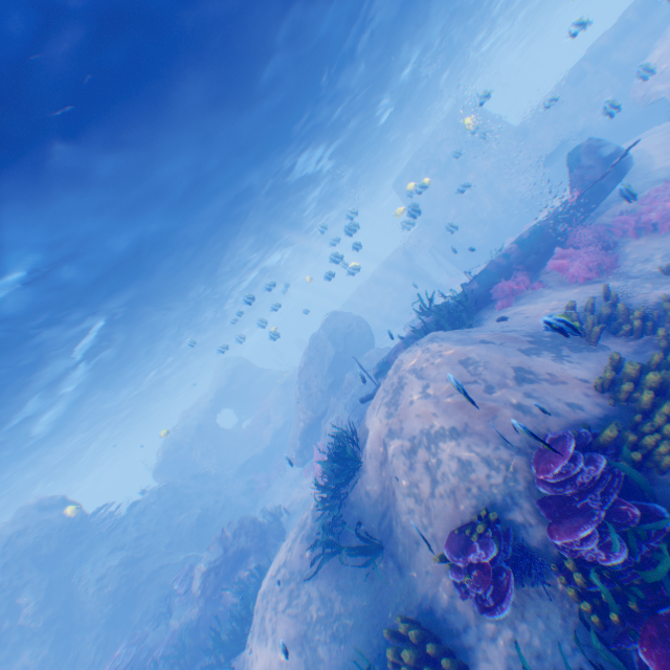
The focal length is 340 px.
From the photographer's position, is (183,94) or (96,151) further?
(183,94)

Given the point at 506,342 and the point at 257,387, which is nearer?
the point at 506,342

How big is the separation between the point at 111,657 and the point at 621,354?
18.3m

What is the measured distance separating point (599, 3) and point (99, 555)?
111m

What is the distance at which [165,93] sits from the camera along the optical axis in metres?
8.28

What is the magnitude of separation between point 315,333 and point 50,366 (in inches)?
559

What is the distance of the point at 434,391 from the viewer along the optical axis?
728 cm

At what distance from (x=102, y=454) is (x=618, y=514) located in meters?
48.9

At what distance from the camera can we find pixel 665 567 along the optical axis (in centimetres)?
382

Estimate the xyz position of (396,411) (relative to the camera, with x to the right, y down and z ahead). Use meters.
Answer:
(1.42, 1.79, 7.79)

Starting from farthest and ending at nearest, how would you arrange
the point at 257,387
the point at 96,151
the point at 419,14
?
the point at 257,387
the point at 419,14
the point at 96,151

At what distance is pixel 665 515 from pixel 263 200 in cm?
1828

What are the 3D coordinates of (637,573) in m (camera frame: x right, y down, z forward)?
(3.87, 3.05, 4.30)

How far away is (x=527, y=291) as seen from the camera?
10.3 meters

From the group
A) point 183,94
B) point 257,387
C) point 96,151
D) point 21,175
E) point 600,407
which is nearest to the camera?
point 600,407

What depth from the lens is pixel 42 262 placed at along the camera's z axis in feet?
31.2

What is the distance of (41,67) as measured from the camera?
5965 mm

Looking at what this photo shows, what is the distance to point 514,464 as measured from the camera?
5.79 m

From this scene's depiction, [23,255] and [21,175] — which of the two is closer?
[21,175]

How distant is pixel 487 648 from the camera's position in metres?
5.14

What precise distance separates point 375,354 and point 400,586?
15514 mm

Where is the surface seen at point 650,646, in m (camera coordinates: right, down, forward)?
(3.39, 3.35, 3.60)

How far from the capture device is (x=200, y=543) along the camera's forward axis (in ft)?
62.3
